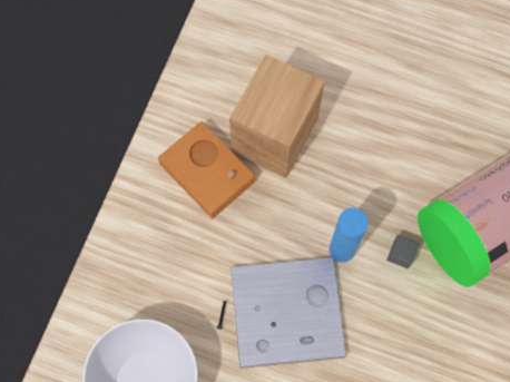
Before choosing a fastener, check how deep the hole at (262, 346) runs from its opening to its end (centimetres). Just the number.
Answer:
0.6
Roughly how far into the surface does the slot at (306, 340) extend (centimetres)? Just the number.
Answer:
0.8
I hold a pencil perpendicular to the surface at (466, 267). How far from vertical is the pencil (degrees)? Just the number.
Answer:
89
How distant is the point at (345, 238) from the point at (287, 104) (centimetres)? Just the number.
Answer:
11.3
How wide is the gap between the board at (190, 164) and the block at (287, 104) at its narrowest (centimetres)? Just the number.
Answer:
0.4
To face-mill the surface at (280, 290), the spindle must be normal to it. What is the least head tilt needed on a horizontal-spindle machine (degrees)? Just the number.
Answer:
90
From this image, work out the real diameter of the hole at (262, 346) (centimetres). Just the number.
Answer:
1.0
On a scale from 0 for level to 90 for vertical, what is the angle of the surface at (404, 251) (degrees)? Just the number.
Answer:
0
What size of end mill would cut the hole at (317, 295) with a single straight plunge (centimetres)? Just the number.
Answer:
1.8
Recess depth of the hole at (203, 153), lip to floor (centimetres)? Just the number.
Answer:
0.4
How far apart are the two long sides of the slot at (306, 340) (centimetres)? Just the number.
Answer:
0.6
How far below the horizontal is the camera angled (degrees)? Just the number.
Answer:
71
